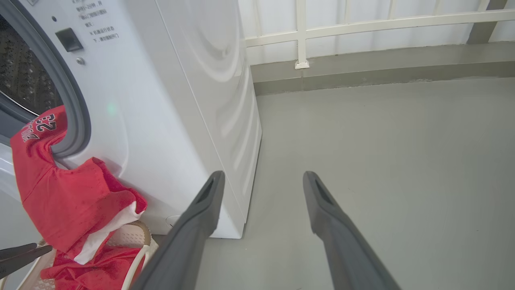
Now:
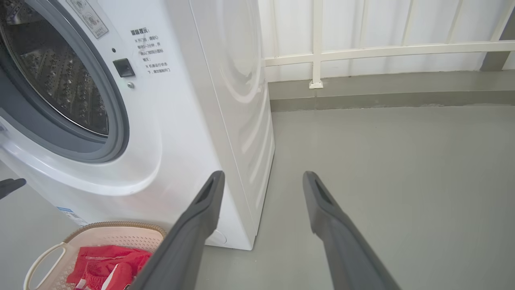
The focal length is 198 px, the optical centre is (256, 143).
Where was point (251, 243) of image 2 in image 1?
[240, 231]
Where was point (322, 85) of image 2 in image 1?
[308, 65]
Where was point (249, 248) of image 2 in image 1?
[238, 236]
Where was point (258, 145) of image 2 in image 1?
[242, 128]
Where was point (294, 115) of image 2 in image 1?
[281, 98]
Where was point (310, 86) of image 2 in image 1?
[295, 66]
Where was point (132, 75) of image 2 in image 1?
[80, 48]
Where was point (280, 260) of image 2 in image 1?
[271, 246]
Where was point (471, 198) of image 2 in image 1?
[461, 171]
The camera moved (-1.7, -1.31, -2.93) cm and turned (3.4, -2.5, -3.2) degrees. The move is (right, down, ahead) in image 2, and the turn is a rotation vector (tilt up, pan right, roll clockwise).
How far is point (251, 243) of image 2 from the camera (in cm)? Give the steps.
In image 1: (240, 231)
Lens distortion: small
Corrected for the turn = (240, 231) rotated by (-3.4, 2.5, 3.2) degrees = (243, 244)
Disparity in x = 243 - 251 = -8 px, too small to triangulate
Depth: about 44.2 cm
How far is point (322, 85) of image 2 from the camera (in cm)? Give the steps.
In image 1: (308, 65)
Lens distortion: small
Corrected for the turn = (308, 65) rotated by (-3.4, 2.5, 3.2) degrees = (320, 81)
Disparity in y = 81 - 85 = -4 px, too small to triangulate
Depth: about 95.2 cm
